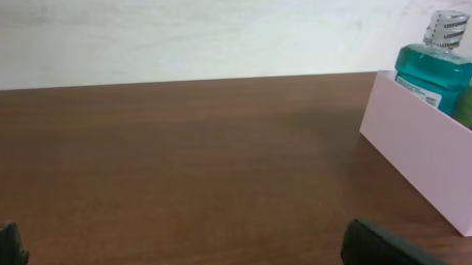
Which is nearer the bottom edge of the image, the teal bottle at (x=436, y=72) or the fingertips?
The fingertips are closer to the bottom edge than the teal bottle at (x=436, y=72).
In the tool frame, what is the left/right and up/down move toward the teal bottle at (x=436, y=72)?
In the tool frame, pointing the fingers straight at the teal bottle at (x=436, y=72) calls for a shift of 265 mm to the right and 39 mm down.
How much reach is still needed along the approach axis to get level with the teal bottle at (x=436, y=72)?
It's 270 mm.
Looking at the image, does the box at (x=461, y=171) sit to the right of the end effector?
Yes.
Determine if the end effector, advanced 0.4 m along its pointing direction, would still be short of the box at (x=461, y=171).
No.
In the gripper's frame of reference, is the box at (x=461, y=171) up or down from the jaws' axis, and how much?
The up/down move of the end effector in its own frame that lines it up with the box at (x=461, y=171) is 109 mm down.
